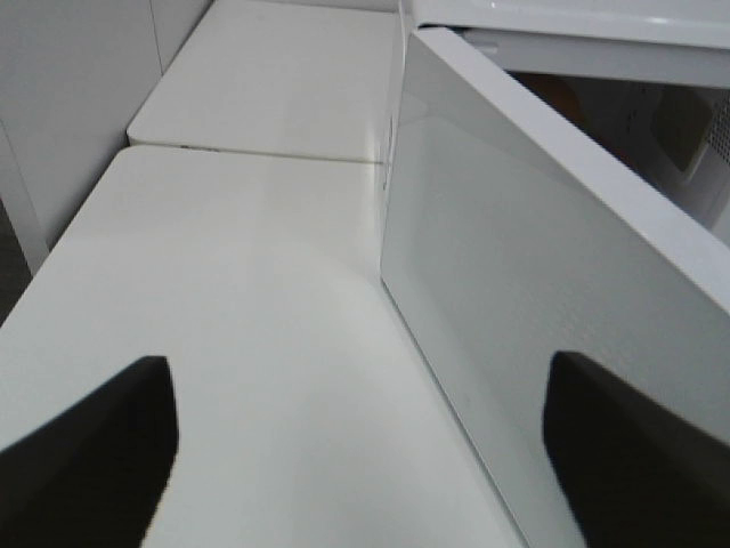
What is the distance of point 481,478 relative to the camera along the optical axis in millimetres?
416

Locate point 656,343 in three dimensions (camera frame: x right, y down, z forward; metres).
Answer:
(0.127, 0.041, 0.247)

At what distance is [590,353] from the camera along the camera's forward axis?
0.289 meters

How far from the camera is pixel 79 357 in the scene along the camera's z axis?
1.581ft

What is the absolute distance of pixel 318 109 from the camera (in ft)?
2.722

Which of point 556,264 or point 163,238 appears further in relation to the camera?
point 163,238

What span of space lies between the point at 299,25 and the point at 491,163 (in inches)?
32.44

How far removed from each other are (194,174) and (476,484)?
48.2 centimetres

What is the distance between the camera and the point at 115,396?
9.7cm

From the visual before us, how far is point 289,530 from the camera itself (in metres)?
0.384

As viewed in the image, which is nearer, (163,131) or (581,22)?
(581,22)

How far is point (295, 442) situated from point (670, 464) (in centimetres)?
38.4

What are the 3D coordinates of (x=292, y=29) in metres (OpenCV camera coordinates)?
(-0.129, -0.404, 1.041)

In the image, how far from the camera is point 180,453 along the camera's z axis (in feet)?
1.382

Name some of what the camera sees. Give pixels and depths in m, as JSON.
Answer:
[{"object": "open door", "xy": [548, 297], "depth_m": 0.314}]

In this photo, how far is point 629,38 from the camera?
0.417 meters

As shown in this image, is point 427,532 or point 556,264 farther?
point 427,532

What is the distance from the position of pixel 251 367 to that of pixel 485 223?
0.793ft
